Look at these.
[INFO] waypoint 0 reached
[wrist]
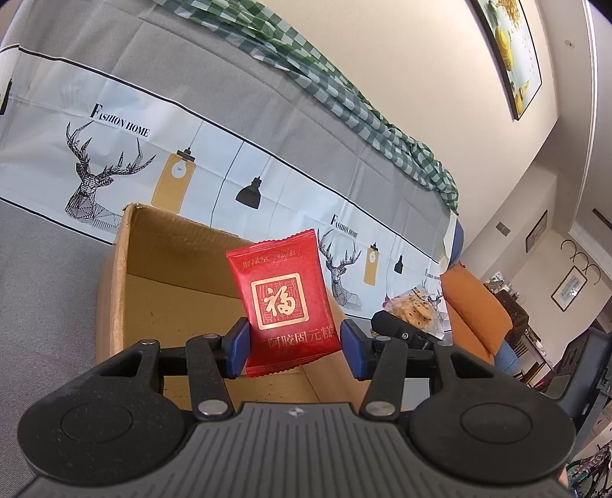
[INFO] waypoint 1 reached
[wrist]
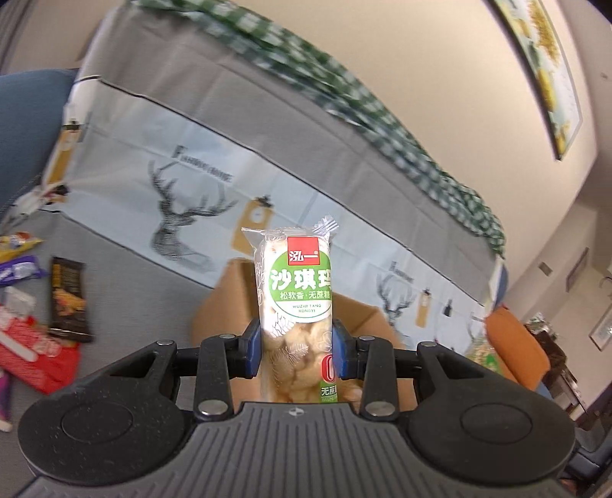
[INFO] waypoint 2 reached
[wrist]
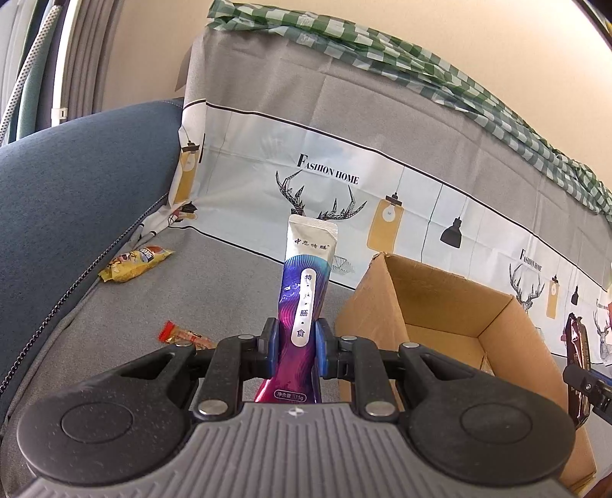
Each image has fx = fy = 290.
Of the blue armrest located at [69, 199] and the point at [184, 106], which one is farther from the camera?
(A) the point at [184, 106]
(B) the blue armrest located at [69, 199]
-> (A) the point at [184, 106]
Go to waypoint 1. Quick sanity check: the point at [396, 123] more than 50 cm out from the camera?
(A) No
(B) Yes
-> (B) Yes
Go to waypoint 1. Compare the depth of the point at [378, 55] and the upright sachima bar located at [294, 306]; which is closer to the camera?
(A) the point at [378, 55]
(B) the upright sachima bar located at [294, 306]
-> (B) the upright sachima bar located at [294, 306]
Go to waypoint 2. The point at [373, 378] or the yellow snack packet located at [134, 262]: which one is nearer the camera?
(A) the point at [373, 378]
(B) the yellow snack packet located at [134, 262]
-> (A) the point at [373, 378]
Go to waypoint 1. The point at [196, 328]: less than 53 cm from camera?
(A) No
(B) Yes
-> (B) Yes
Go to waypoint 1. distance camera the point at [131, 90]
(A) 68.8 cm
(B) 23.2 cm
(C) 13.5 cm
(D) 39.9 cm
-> (D) 39.9 cm
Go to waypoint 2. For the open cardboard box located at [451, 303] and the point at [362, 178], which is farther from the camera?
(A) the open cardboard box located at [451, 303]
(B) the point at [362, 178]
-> (B) the point at [362, 178]
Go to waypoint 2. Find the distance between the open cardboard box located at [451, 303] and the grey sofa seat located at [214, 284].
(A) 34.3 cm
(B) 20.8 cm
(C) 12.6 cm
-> (A) 34.3 cm
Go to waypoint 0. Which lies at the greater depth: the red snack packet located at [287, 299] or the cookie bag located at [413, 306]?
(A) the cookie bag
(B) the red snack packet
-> (A) the cookie bag
